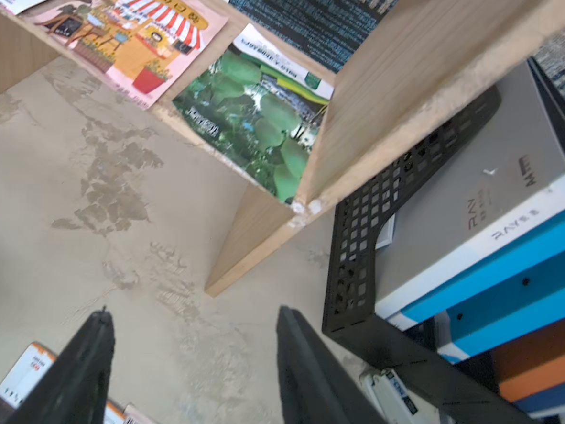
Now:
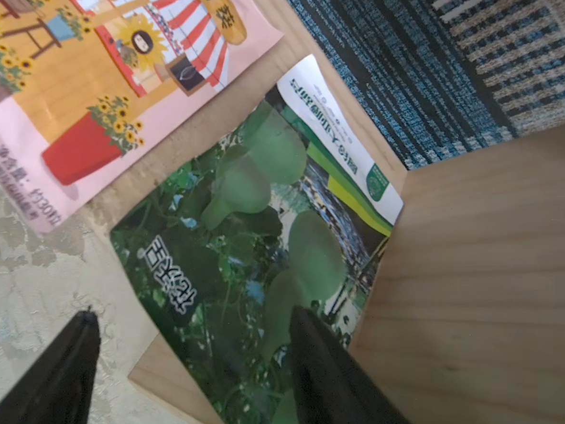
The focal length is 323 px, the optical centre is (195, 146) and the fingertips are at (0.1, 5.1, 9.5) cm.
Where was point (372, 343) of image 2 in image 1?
[323, 147]
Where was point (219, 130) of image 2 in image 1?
[206, 66]
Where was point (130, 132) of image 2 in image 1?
[165, 73]
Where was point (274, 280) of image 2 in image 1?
[257, 122]
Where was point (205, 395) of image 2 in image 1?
[236, 165]
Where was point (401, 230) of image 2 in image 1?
[333, 100]
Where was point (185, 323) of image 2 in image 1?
[217, 139]
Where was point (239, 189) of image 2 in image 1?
[226, 88]
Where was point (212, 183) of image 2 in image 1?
[211, 87]
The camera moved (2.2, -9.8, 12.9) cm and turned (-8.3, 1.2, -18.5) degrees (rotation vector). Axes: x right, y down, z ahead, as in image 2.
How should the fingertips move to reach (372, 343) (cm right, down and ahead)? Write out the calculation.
In image 1: (323, 147)
Lens distortion: small
Corrected for the turn = (323, 147) rotated by (8.3, -1.2, 18.5) degrees = (316, 140)
Parallax in y = 140 - 343 = -203 px
Pixels from centre = 140 - 146 = -6 px
Depth = (focal length * move down - pixels from centre * move ahead) / parallax = (323 * (-9.8) - (-6) * 12.9) / (-203) = (-3165.4 - (-77.4)) / (-203) = -3088 / (-203) = 15.2 cm
Right of the camera ~ 8.4 cm
Down from the camera ~ 8.6 cm
From the fingertips = (right, down, depth) - fingertips = (8.4, 8.6, 15.2) - (0.1, 5.1, 9.5) = (8.3, 3.5, 5.7) cm
Between the fingers? no
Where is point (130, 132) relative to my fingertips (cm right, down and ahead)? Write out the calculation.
In image 1: (165, 73)
Lens distortion: small
Corrected for the turn = (165, 73) rotated by (8.3, -1.2, 18.5) degrees = (190, 15)
Parallax in y = 15 - 132 = -117 px
Pixels from centre = 15 - 146 = -131 px
Depth = (focal length * move down - pixels from centre * move ahead) / parallax = (323 * (-9.8) - (-131) * 12.9) / (-117) = (-3165.4 - (-1689.9)) / (-117) = -1475.5 / (-117) = 12.6 cm
Right of the camera = (x - centre x) * depth / focal length = (130 - 195) * 12.6 / 323 = -2.5 cm
Down from the camera = (y - centre y) * depth / focal length = (132 - 146) * 12.6 / 323 = -0.5 cm
From the fingertips = (right, down, depth) - fingertips = (-2.5, -0.5, 12.6) - (0.1, 5.1, 9.5) = (-2.6, -5.6, 3.1) cm
Between the fingers? no
